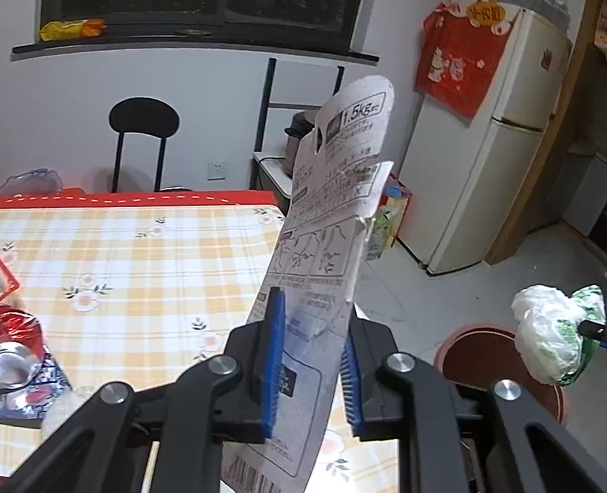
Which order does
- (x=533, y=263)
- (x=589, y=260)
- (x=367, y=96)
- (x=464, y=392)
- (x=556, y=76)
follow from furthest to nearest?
1. (x=589, y=260)
2. (x=533, y=263)
3. (x=556, y=76)
4. (x=367, y=96)
5. (x=464, y=392)

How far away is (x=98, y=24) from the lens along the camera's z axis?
905 millimetres

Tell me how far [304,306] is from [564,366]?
1.196 feet

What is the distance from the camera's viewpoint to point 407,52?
1.531 metres

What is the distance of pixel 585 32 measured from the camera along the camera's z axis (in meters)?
1.054

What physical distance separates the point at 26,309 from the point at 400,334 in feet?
4.445

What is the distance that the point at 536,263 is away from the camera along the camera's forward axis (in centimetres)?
205.5

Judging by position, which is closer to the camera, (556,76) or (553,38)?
(553,38)

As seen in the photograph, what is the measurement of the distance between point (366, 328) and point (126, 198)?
1.982 ft

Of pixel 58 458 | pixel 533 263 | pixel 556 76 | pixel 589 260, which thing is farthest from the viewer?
pixel 589 260

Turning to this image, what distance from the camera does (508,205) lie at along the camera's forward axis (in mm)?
1676

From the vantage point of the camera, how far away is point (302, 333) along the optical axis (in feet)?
0.336

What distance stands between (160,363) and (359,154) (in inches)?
13.76

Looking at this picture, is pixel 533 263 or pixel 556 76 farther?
pixel 533 263

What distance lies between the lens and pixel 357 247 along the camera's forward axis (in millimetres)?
96

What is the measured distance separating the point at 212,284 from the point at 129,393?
415 mm

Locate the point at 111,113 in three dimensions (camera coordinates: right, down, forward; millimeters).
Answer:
(-607, -403, 925)

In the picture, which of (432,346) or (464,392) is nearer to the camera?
(464,392)

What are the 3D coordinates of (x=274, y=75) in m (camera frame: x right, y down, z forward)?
(-0.126, -0.719, 1.357)

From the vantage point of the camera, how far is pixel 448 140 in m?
1.494

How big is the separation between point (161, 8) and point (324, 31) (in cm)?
77.9

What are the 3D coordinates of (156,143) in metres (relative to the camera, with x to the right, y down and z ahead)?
(-0.610, -0.412, 1.316)

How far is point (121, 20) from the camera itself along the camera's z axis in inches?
39.96
